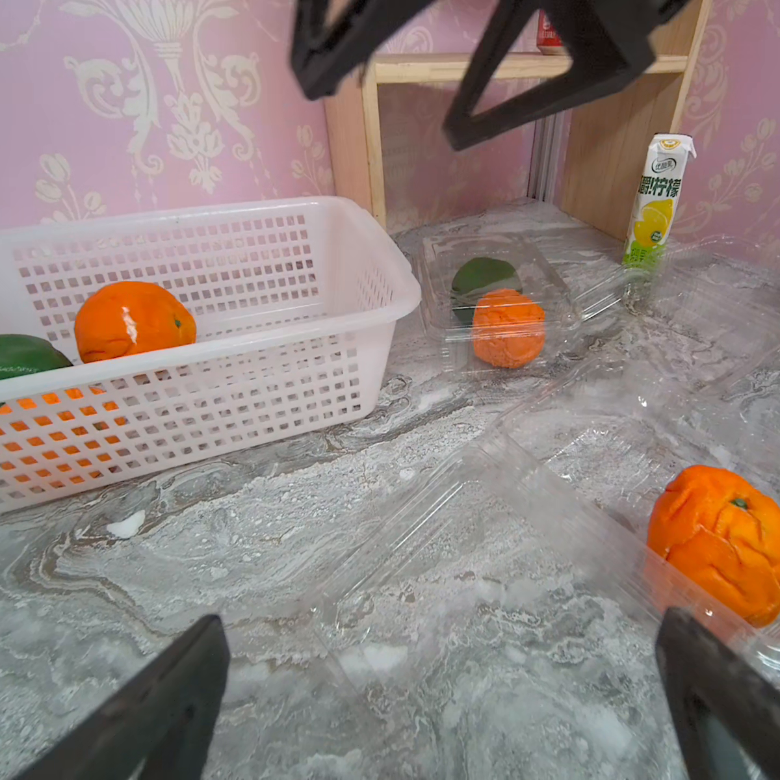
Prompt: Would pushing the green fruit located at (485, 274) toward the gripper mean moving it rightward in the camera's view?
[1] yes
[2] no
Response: [2] no

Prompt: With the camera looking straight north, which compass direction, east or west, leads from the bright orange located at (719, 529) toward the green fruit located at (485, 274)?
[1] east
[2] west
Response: [2] west

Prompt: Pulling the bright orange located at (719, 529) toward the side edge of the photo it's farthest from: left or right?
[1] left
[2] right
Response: [1] left

